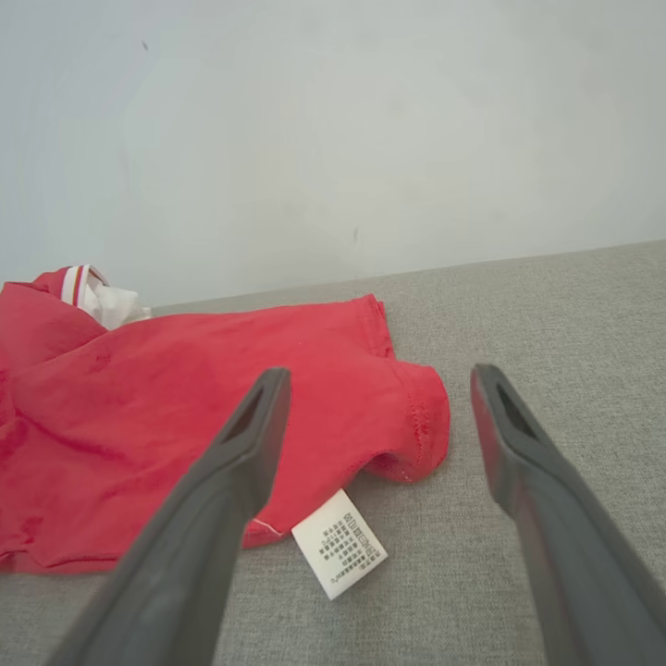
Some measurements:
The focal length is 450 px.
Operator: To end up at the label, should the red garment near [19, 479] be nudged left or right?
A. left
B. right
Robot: B
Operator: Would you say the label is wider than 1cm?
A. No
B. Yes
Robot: B
